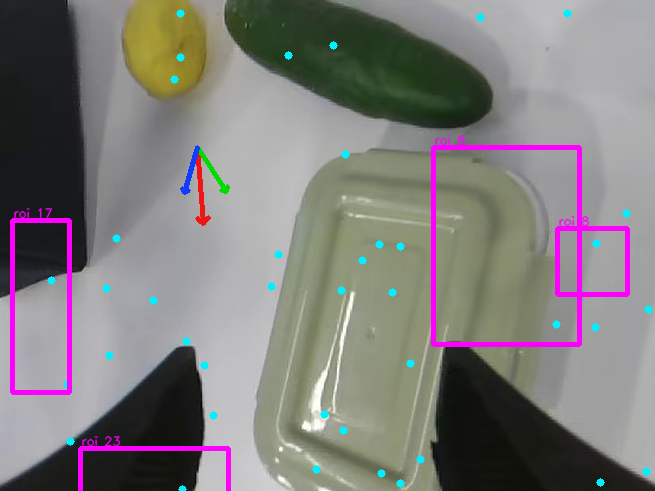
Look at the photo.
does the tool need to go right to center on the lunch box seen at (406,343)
Yes
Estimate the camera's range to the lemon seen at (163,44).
349 millimetres
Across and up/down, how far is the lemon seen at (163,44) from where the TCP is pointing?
85 millimetres left; 47 millimetres up
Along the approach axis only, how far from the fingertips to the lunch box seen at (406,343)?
84 millimetres
